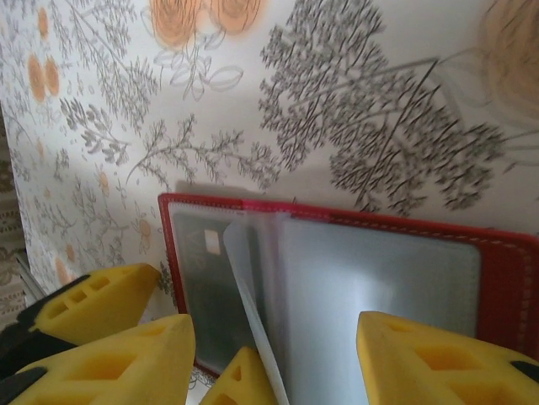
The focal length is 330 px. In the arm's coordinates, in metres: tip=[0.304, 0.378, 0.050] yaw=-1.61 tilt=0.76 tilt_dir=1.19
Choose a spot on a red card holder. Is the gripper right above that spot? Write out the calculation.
Red card holder: at (508, 311)
Going straight down, the gripper lands at: (334, 288)
Offset right in the image ≈ 0.050 m
Offset up in the image ≈ 0.009 m (as if seen from straight overhead; perspective puts the point's pixel below the landing spot)
Image right, in the arm's axes = (cos(yaw), sin(yaw)) = (cos(-1.61), sin(-1.61)) = (-0.039, -0.999)
Image up, in the arm's axes = (-sin(yaw), cos(yaw)) = (0.999, -0.039)
Move = offset right · image right + offset up · image up = 0.050 · (-0.039, -0.999) + 0.009 · (0.999, -0.039) = (0.007, -0.050) m
Goal = tip + move = (0.304, 0.378) + (0.007, -0.050) = (0.311, 0.328) m
Distance to move = √(0.007² + (-0.050)²) = 0.050 m
Lined up (within 0.02 m)? 0.050 ≥ 0.02, so no
